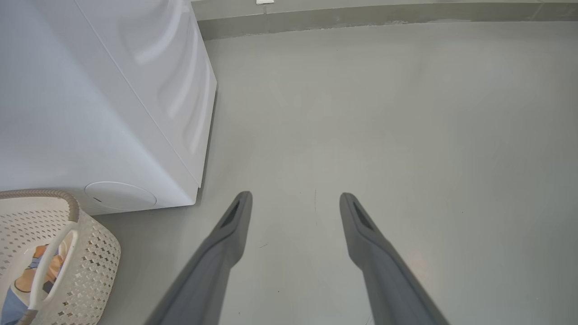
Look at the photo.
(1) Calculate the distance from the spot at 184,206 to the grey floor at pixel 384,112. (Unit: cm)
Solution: roughly 50.4 cm
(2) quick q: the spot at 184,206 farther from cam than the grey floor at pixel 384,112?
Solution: no
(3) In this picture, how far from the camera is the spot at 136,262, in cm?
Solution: roughly 37.0 cm
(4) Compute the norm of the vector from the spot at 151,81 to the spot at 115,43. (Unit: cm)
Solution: roughly 7.0 cm
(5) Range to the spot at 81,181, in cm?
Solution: roughly 31.8 cm
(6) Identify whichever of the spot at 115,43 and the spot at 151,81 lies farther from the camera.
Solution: the spot at 151,81
